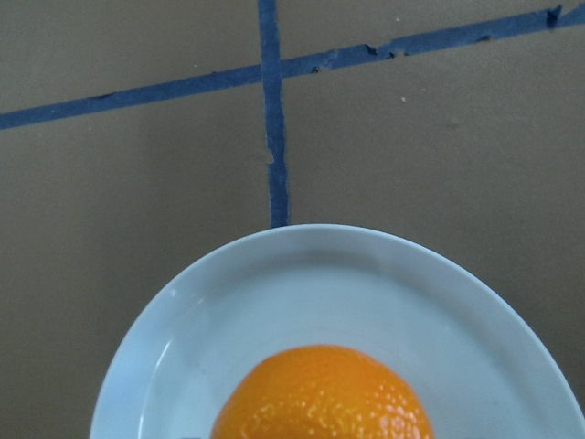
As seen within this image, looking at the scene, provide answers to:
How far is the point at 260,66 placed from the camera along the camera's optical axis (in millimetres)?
213

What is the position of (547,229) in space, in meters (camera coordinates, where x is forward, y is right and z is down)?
(0.169, 0.102, 0.004)

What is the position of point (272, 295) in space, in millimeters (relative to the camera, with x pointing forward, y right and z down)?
(185, -9, 34)

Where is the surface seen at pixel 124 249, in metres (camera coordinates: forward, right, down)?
(0.212, -0.085, 0.016)

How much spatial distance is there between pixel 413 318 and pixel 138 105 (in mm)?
175

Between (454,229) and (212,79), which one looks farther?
(212,79)

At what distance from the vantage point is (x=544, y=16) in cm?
18.5

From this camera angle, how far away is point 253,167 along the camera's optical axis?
0.204m

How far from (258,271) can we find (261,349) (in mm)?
34

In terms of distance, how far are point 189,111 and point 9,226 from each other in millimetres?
119

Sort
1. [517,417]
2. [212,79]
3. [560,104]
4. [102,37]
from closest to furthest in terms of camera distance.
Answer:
[517,417] → [560,104] → [212,79] → [102,37]

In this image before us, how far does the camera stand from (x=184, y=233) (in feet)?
0.677

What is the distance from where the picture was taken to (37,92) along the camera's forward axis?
9.61 inches

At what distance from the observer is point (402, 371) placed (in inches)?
6.66

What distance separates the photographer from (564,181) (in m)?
0.171

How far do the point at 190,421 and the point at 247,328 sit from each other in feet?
0.155

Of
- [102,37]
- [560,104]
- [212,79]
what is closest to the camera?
[560,104]

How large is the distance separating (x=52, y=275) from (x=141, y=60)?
4.88 inches

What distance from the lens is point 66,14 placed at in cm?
25.0

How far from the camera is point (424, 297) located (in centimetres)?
16.8

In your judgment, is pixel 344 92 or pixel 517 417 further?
pixel 344 92

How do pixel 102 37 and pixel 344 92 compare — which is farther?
pixel 102 37

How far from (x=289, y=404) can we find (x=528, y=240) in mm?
114
